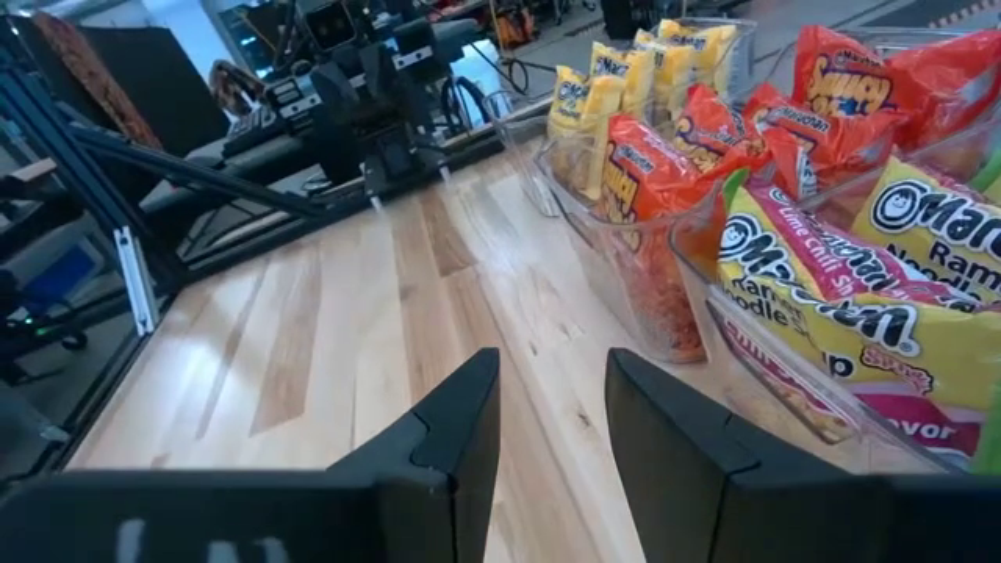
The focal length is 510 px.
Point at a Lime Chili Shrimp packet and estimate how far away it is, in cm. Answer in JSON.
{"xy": [898, 335], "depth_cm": 14.2}
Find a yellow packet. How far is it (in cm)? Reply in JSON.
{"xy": [620, 63], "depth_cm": 51.3}
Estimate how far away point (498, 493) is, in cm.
27.2
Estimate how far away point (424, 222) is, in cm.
60.1
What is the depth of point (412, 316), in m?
0.441
